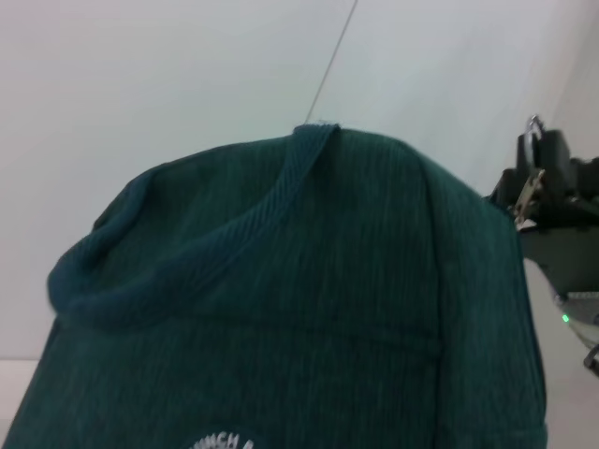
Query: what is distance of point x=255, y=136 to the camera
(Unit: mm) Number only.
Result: 596
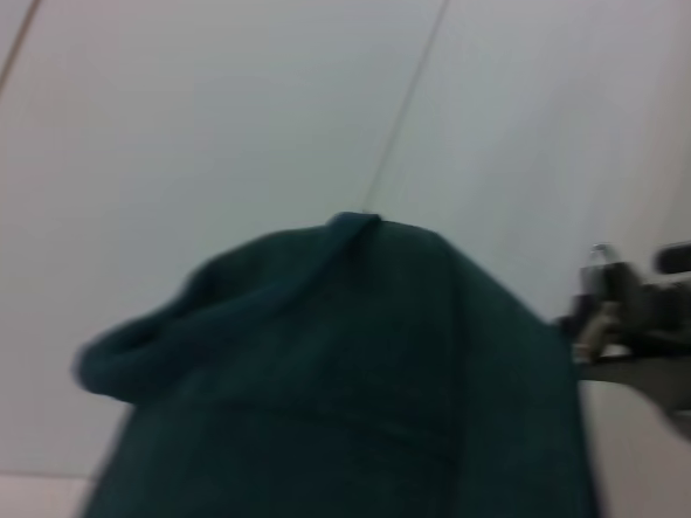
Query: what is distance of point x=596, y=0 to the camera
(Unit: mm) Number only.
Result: 943
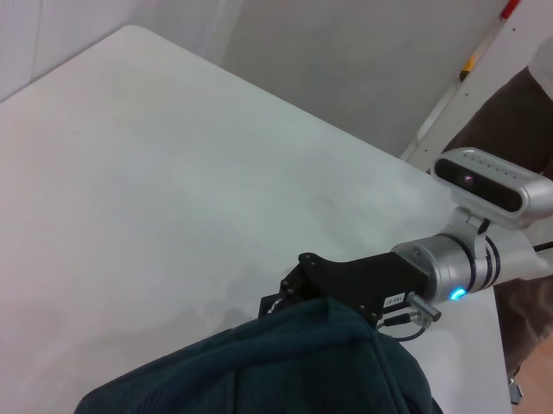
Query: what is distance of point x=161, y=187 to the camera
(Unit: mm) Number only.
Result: 532
